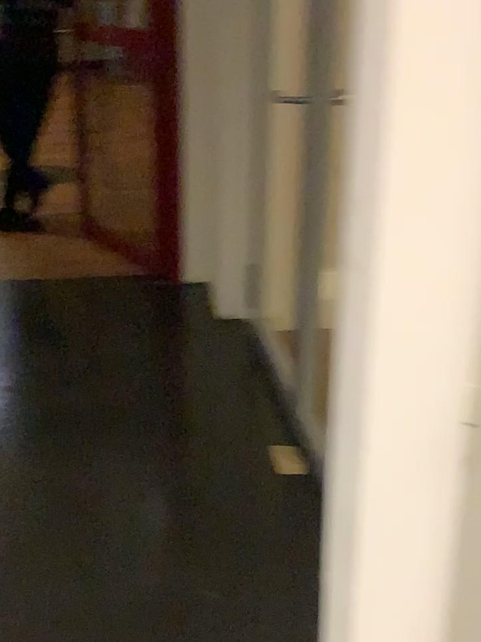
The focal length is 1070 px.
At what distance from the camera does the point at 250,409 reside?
3.70m

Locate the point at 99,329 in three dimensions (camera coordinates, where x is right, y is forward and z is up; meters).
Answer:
(-0.59, 4.49, -0.04)

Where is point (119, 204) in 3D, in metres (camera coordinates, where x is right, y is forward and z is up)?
(-0.57, 5.04, 0.54)

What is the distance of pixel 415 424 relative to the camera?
3.98ft

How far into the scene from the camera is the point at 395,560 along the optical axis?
1.26m

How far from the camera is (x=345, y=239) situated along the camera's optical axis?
1.20m

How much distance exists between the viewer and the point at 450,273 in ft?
3.72

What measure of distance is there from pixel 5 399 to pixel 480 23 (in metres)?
2.98

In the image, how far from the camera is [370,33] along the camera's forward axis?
1.11 m

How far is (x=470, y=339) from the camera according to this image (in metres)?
1.05

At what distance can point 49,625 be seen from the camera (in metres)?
2.46

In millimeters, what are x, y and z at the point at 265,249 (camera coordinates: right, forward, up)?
(101, 4486, 294)

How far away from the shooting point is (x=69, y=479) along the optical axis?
3.20 meters
